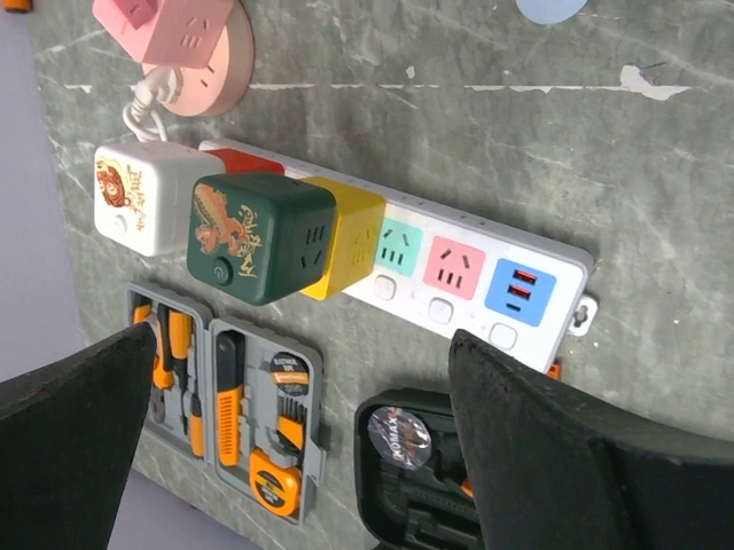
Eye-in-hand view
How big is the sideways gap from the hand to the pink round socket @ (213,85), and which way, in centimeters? left 7.9
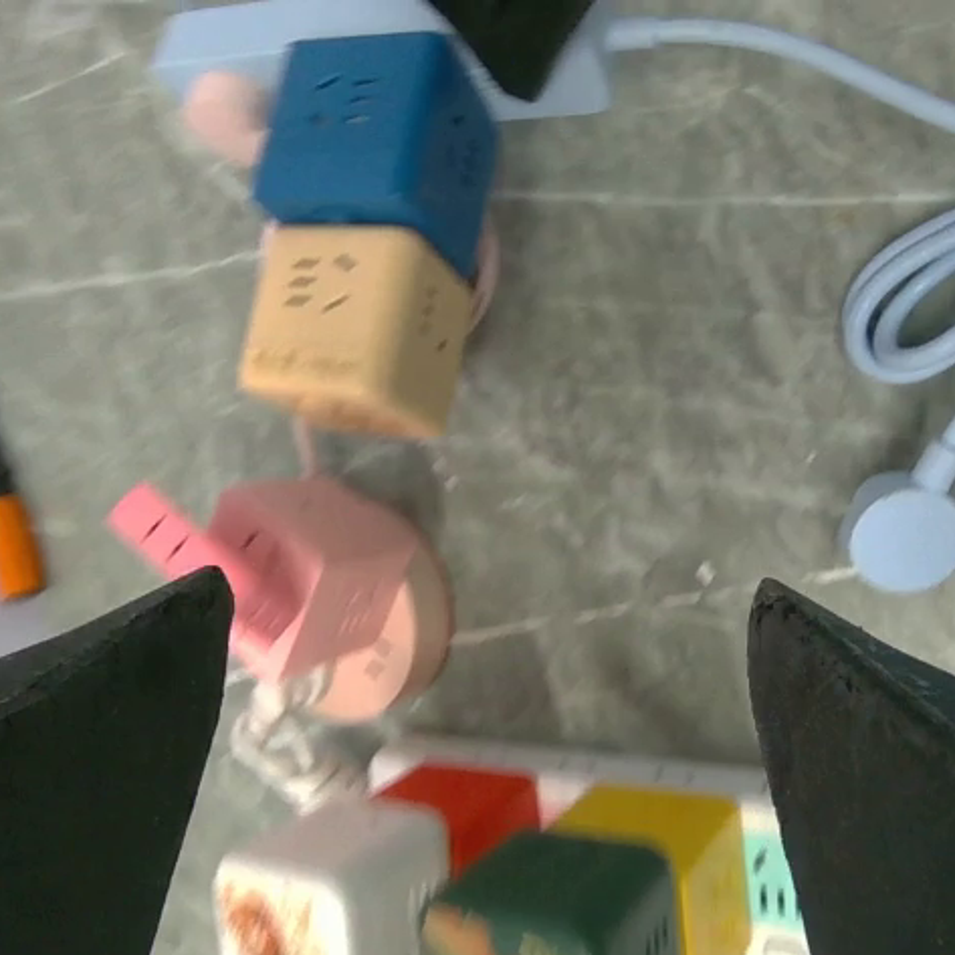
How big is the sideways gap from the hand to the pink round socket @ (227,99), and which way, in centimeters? left 10.6
